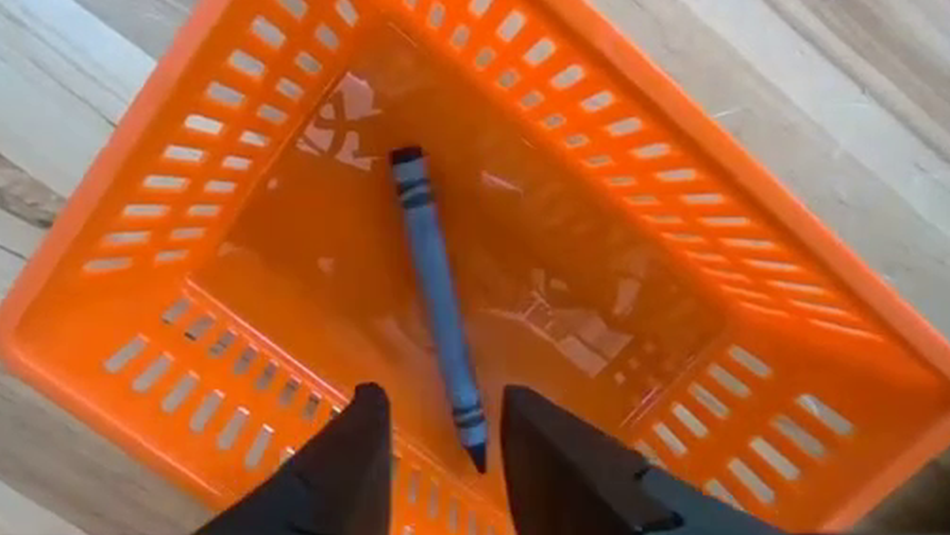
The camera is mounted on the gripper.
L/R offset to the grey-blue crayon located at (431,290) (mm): 2 left
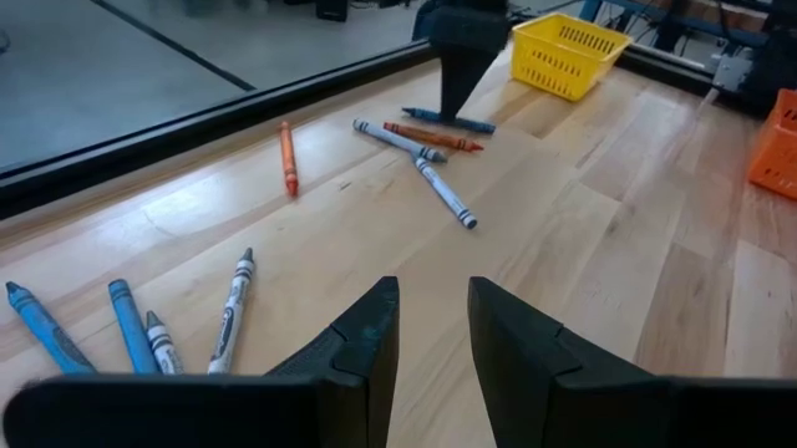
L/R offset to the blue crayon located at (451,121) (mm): 37 right
